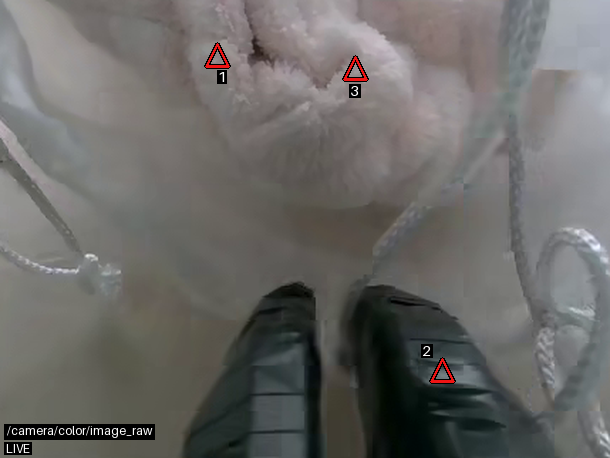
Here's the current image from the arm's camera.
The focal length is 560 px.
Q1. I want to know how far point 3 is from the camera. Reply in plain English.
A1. From where the picture was taken, point 3 is about 8.0 centimeters away.

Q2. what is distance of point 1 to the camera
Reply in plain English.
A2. Along the camera's viewing axis, point 1 is 7.9 centimeters out.

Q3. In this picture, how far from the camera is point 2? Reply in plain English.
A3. From where the picture was taken, point 2 is about 6.7 centimeters away.

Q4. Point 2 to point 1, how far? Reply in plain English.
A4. The actual distance between point 2 and point 1 is close to 5.1 centimeters.

